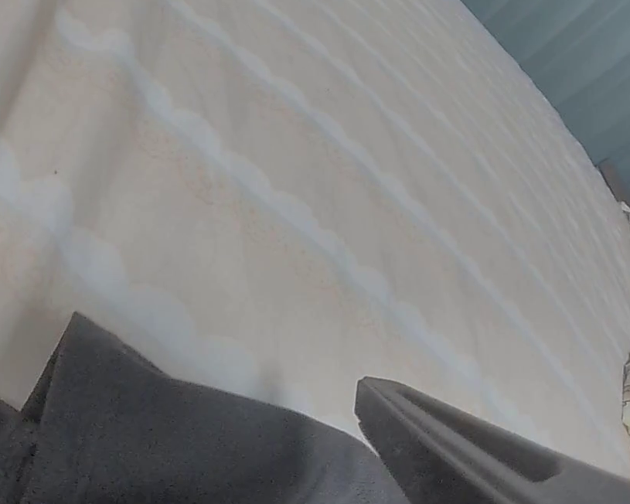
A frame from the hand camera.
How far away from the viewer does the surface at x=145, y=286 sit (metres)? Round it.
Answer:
0.12
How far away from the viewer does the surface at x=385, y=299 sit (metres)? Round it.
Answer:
0.21
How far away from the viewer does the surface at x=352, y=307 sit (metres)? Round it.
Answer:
0.19
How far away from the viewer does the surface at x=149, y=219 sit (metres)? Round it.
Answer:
0.13
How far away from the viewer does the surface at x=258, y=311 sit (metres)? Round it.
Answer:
0.15
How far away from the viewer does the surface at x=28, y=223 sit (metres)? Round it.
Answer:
0.10
